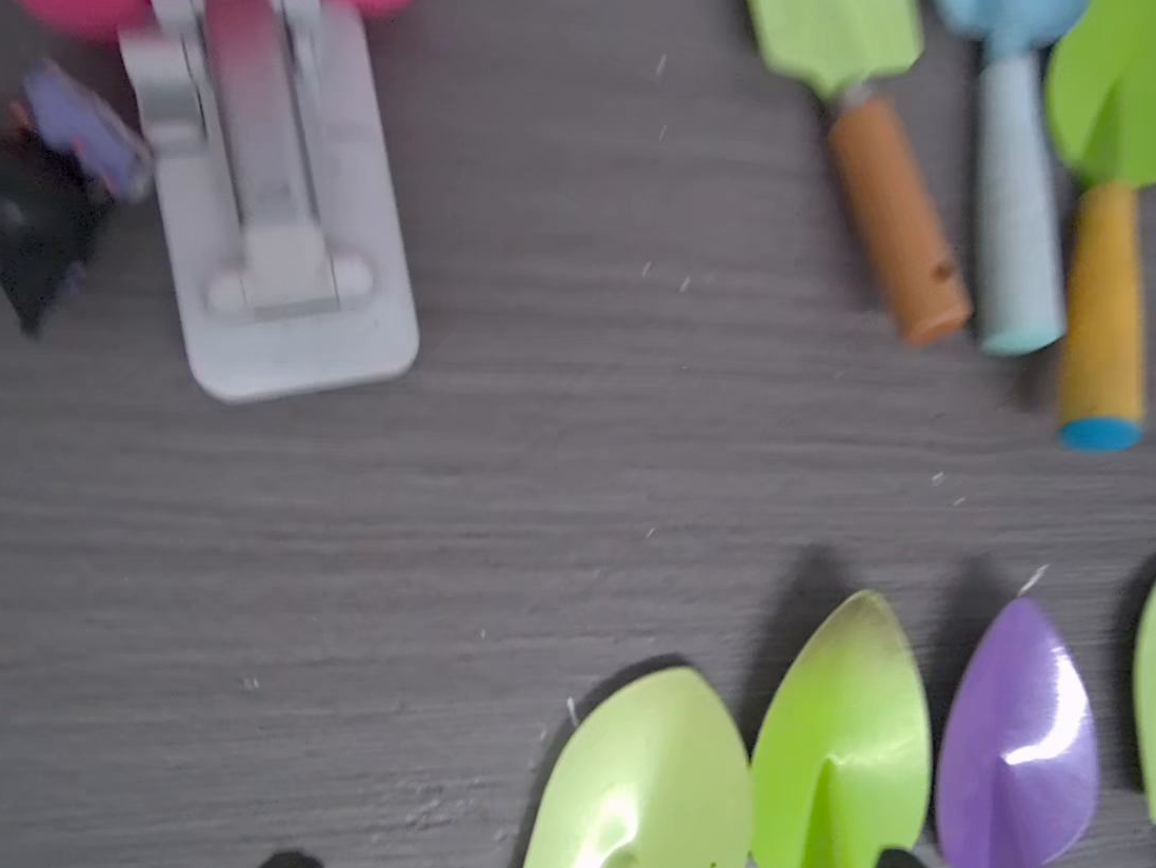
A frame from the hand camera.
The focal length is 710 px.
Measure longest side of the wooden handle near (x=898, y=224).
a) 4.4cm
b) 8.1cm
b) 8.1cm
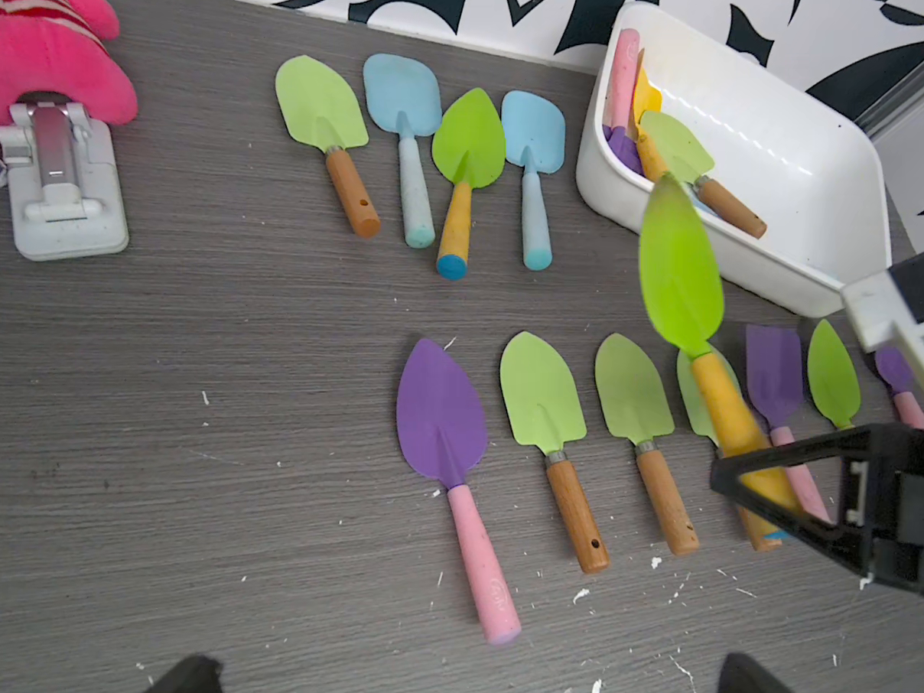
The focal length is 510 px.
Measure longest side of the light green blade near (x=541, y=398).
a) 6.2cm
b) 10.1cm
b) 10.1cm
